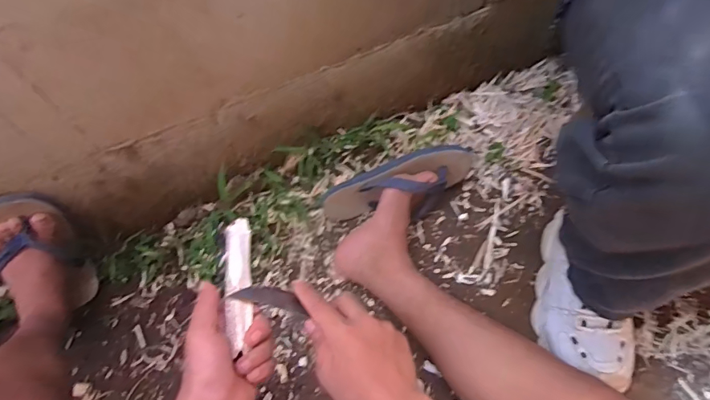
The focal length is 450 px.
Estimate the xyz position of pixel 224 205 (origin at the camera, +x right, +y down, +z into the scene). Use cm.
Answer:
(-23.2, 1.0, 81.4)

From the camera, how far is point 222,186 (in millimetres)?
771

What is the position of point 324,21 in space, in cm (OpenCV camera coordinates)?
(-4.0, -23.5, 60.3)

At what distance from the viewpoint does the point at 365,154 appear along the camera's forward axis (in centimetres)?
80.4

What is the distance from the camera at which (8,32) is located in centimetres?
46.7

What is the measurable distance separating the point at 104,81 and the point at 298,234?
0.374m

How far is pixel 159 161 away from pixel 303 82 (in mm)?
246

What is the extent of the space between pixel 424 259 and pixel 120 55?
1.614 feet

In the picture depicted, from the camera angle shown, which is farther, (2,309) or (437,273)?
(2,309)

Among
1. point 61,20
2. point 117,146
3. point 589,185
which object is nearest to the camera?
point 589,185

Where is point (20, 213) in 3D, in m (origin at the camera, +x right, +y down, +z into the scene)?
(-0.469, 0.020, 0.653)

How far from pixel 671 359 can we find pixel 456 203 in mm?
361

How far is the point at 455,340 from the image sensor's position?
0.541 meters

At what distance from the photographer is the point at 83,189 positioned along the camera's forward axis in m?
0.685

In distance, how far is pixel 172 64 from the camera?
1.889ft

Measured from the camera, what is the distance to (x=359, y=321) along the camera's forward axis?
0.414m

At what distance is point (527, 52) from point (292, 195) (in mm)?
514

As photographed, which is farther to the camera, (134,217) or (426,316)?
(134,217)

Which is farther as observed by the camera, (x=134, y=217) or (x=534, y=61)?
(x=534, y=61)

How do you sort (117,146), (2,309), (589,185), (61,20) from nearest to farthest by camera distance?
(589,185)
(61,20)
(117,146)
(2,309)

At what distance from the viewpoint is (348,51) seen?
26.29 inches

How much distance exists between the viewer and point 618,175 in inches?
10.88

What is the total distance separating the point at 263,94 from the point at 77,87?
23.0 cm
